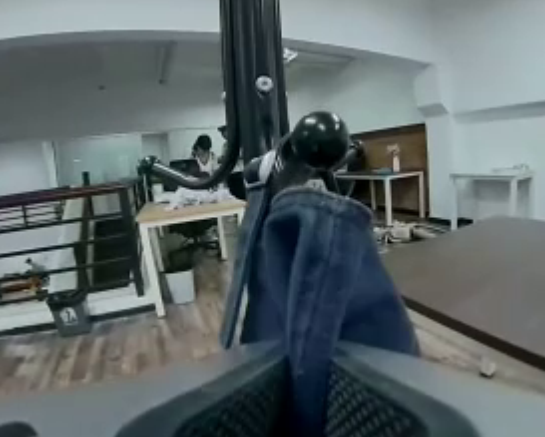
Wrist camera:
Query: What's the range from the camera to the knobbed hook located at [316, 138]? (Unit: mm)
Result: Approximately 112mm.
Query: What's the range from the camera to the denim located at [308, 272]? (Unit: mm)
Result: Approximately 97mm.
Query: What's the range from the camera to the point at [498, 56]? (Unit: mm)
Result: Approximately 2503mm.
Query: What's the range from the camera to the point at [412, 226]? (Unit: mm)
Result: Approximately 3461mm.
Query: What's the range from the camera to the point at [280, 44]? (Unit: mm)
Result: Approximately 210mm.
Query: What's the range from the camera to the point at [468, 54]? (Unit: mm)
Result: Approximately 2821mm.
